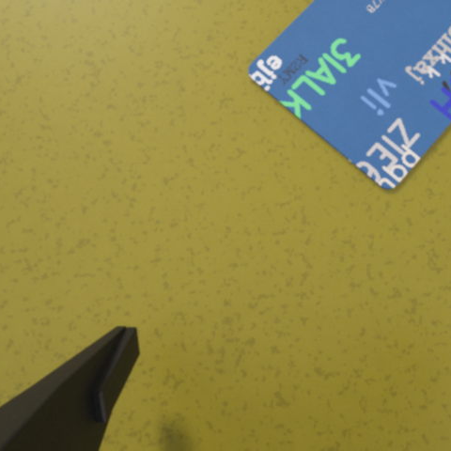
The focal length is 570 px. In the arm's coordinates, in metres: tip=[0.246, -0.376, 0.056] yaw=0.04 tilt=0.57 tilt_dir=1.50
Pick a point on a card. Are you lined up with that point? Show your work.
Card: at (390, 71)
Where the gripper would land: (302, 339)
Gap right in the picture: about 0.026 m
Gap up in the picture: about 0.076 m
Picture right, in the arm's axes = (cos(yaw), sin(yaw)) = (cos(0.04), sin(0.04)) = (0.999, 0.040)
Picture up, in the arm's axes = (-sin(yaw), cos(yaw)) = (-0.040, 0.999)
Move = gap right * picture right + gap up * picture up = 0.026 * (0.999, 0.040) + 0.076 * (-0.040, 0.999) = (0.023, 0.077) m
Goal = tip + move = (0.246, -0.376) + (0.023, 0.077) = (0.269, -0.299) m
Length of the move = sqrt(0.023^2 + 0.077^2) = 0.080 m
Lined up (within 0.02 m)? 0.080 >= 0.02, so no
